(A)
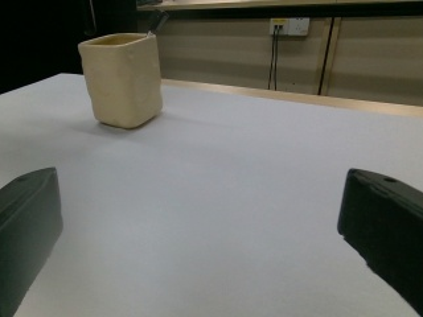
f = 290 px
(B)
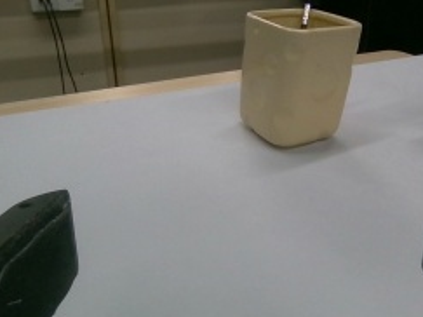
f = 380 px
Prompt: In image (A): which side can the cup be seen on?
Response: left

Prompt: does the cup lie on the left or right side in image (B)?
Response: right

